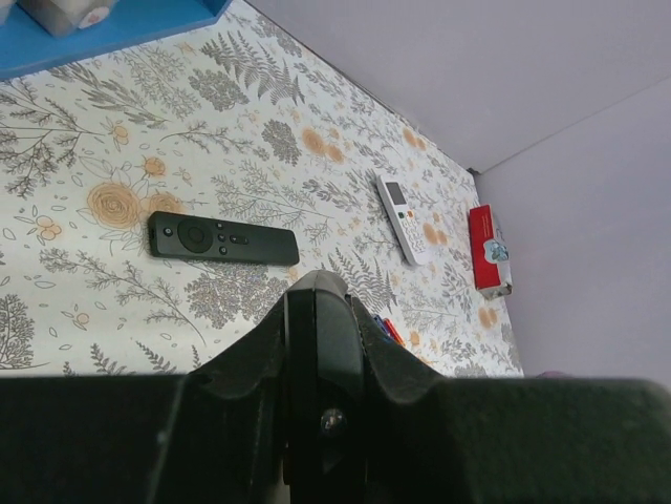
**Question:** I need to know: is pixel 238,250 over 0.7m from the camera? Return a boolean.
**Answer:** False

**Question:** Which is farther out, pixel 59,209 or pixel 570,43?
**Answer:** Pixel 570,43

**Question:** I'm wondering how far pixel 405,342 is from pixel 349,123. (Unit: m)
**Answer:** 0.335m

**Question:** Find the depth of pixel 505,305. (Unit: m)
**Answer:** 0.851m

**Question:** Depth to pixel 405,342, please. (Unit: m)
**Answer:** 0.524m

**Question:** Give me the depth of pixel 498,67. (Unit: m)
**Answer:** 0.712m

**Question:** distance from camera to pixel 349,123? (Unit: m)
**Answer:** 0.626m

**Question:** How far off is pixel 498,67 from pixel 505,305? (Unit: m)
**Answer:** 0.458m

